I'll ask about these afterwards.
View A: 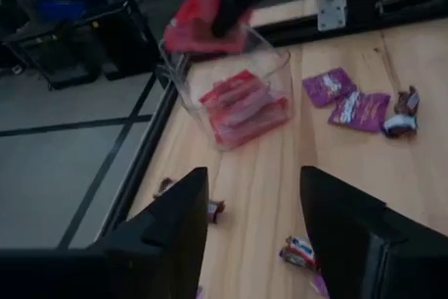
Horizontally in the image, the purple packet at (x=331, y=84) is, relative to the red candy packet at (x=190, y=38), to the right.
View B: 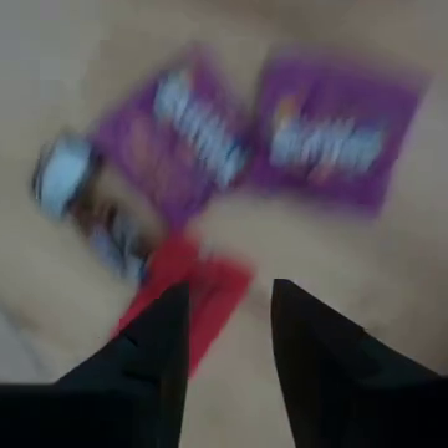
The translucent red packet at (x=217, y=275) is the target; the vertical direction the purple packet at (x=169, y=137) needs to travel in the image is down.
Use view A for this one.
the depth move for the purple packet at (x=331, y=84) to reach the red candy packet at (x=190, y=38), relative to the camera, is closer
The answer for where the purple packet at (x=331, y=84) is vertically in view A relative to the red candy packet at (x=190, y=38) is down.
